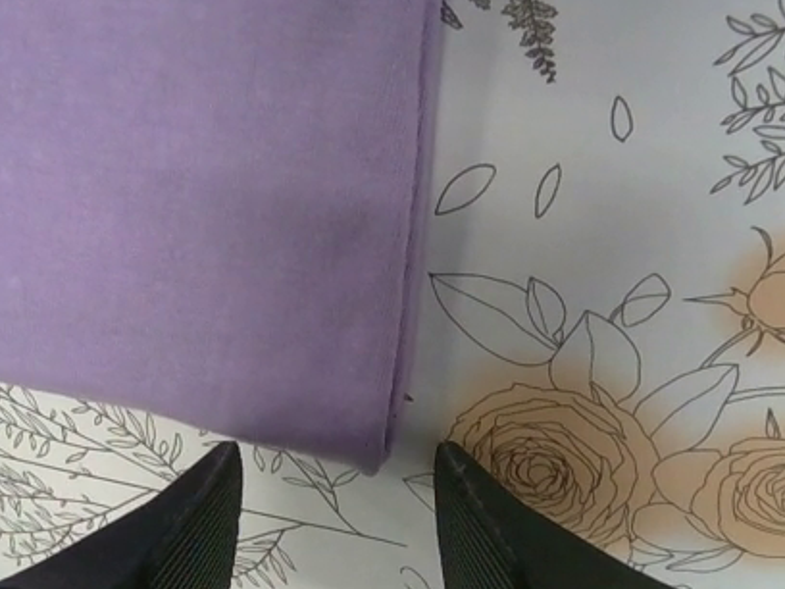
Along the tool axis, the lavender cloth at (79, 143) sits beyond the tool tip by 0.043 m.
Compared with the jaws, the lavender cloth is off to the left.
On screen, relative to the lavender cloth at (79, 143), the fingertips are lower.
